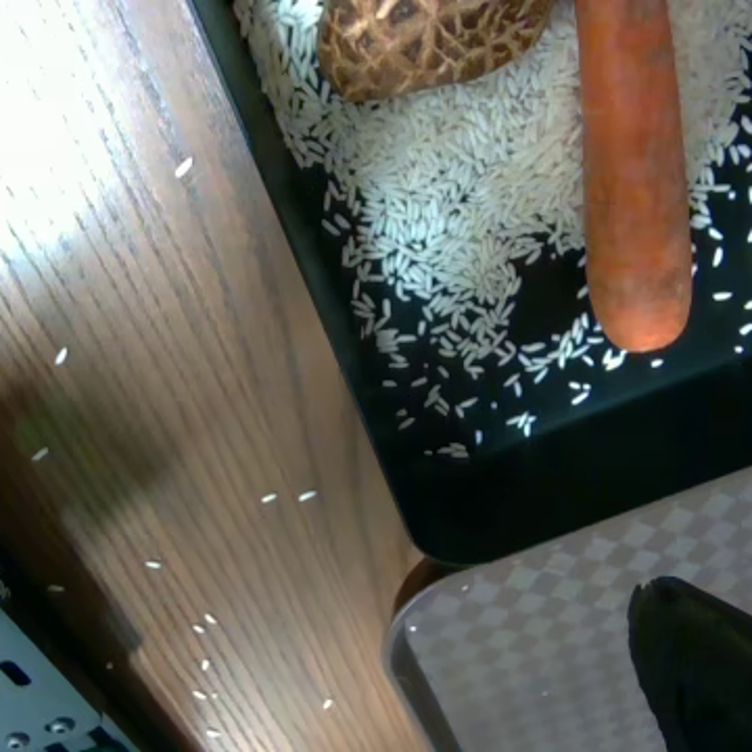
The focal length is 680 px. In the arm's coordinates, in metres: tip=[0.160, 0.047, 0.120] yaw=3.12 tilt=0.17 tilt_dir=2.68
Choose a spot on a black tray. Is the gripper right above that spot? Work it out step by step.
Black tray: pixel (675, 425)
Where the gripper would land: (244, 270)
Error right in the picture ≈ 0.152 m
Error up in the picture ≈ -0.060 m
Picture right, in the arm's axes = (cos(yaw), sin(yaw)) = (cos(3.12), sin(3.12)) = (-1.000, 0.022)
Picture up, in the arm's axes = (-sin(yaw), cos(yaw)) = (-0.022, -1.000)
Move = error right * picture right + error up * picture up = 0.152 * (-1.000, 0.022) + (-0.060) * (-0.022, -1.000) = (-0.151, 0.063) m
Goal = tip + move = (0.160, 0.047) + (-0.151, 0.063) = (0.009, 0.110) m
Length of the move = sqrt((-0.151)^2 + 0.063^2) = 0.164 m
Lined up (within 0.02 m)? 0.164 >= 0.02, so no
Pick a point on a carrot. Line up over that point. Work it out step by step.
Carrot: pixel (638, 253)
Where the gripper would land: (244, 270)
Error right in the picture ≈ 0.109 m
Error up in the picture ≈ 0.013 m
Picture right, in the arm's axes = (cos(yaw), sin(yaw)) = (cos(3.12), sin(3.12)) = (-1.000, 0.022)
Picture up, in the arm's axes = (-sin(yaw), cos(yaw)) = (-0.022, -1.000)
Move = error right * picture right + error up * picture up = 0.109 * (-1.000, 0.022) + 0.013 * (-0.022, -1.000) = (-0.109, -0.011) m
Goal = tip + move = (0.160, 0.047) + (-0.109, -0.011) = (0.051, 0.036) m
Length of the move = sqrt((-0.109)^2 + (-0.011)^2) = 0.110 m
Already lined up (within 0.02 m)? 0.110 >= 0.02, so no
